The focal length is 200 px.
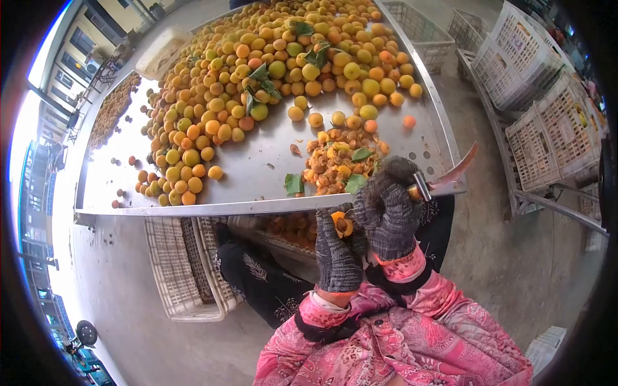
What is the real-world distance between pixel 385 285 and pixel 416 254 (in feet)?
0.286

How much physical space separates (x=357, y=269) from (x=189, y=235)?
3.045 feet

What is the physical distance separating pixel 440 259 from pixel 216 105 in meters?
0.695

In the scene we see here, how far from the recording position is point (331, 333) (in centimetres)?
26.6

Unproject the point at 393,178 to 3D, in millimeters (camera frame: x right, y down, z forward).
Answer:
(86, -6, 200)

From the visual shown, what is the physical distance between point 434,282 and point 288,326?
0.245 m

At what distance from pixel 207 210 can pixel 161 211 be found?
0.174 m

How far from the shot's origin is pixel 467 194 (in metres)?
0.717

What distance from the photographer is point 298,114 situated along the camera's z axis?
46.3 cm

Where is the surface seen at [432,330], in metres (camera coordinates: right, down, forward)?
(0.170, 0.208, 0.182)

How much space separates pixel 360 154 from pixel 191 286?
0.956m

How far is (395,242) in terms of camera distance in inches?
8.54

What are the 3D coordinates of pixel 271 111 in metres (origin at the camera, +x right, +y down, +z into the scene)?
(-0.117, -0.201, 0.519)

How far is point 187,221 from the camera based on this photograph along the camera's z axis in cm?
85.8

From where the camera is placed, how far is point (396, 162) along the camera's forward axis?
19.3 centimetres

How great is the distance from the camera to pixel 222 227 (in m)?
0.561

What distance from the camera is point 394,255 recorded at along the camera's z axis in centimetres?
22.9

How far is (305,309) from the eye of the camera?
25.9 centimetres
